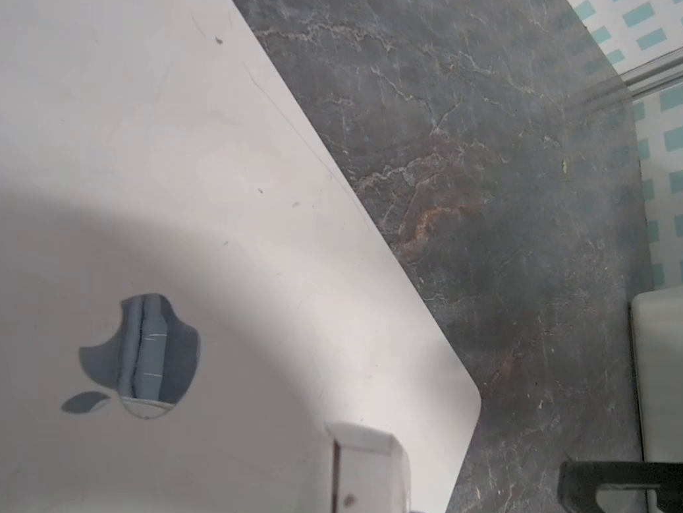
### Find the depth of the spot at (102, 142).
12.9 centimetres

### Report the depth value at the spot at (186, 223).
14.1 centimetres

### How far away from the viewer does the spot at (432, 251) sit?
25.6 centimetres

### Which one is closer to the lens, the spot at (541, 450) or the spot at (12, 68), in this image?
The spot at (12, 68)

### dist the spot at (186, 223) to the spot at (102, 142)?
3.1 centimetres

